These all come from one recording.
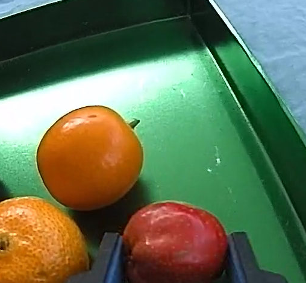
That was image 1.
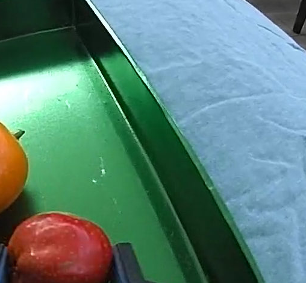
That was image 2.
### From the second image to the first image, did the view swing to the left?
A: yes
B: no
A

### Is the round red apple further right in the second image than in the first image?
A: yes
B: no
B

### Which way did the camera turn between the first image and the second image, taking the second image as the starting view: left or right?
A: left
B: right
A

